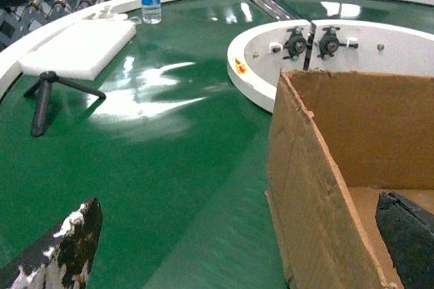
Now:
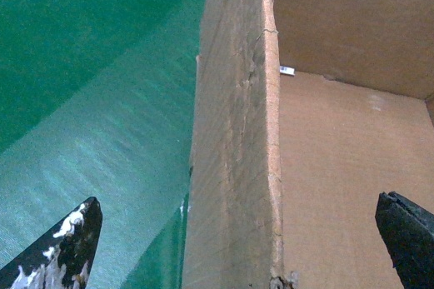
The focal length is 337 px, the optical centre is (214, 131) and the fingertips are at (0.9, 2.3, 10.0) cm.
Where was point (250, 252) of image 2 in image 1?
[366, 287]
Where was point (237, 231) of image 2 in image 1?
[353, 284]
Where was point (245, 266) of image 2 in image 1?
out of view
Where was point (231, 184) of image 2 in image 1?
[337, 262]
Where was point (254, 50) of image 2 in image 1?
[327, 178]
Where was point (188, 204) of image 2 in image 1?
out of view
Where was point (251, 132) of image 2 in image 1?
[342, 222]
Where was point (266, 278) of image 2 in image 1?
out of view
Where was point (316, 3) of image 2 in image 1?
[347, 136]
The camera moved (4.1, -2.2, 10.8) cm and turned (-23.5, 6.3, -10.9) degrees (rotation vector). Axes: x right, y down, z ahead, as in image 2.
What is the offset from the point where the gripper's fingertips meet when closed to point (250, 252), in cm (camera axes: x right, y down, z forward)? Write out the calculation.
Match in image 1: (366, 287)
Lens distortion: small
With the camera's turn undone = (366, 287) rotated by (23.5, -6.3, 10.9) degrees = (295, 155)
Shift in y = 155 - 252 = -97 px
Pixels from centre = 155 - 131 = 24 px
Depth = (focal length * move down - pixels from centre * move ahead) / shift = (337 * (-2.2) - 24 * 10.8) / (-97) = (-741.4 - 259.2) / (-97) = -1000.6 / (-97) = 10.3 cm
Right of the camera = (x - centre x) * depth / focal length = (250 - 214) * 10.3 / 337 = 1.1 cm
Down from the camera = (y - centre y) * depth / focal length = (252 - 131) * 10.3 / 337 = 3.7 cm
Offset = (right, down, depth) - fingertips = (1.1, 3.7, 10.3) - (0.9, 2.3, 10.0) = (0.2, 1.4, 0.3) cm
If I closed now, would that point be between the fingertips? maybe
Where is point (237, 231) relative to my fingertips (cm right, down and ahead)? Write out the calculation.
Match in image 1: (353, 284)
Lens distortion: small
With the camera's turn undone = (353, 284) rotated by (23.5, -6.3, 10.9) degrees = (285, 151)
Shift in y = 151 - 231 = -80 px
Pixels from centre = 151 - 131 = 20 px
Depth = (focal length * move down - pixels from centre * move ahead) / shift = (337 * (-2.2) - 20 * 10.8) / (-80) = (-741.4 - 216) / (-80) = -957.4 / (-80) = 12.0 cm
Right of the camera = (x - centre x) * depth / focal length = (237 - 214) * 12.0 / 337 = 0.8 cm
Down from the camera = (y - centre y) * depth / focal length = (231 - 131) * 12.0 / 337 = 3.6 cm
Offset = (right, down, depth) - fingertips = (0.8, 3.6, 12.0) - (0.9, 2.3, 10.0) = (-0.1, 1.3, 2.0) cm
If I closed now, would that point be between the fingertips? no
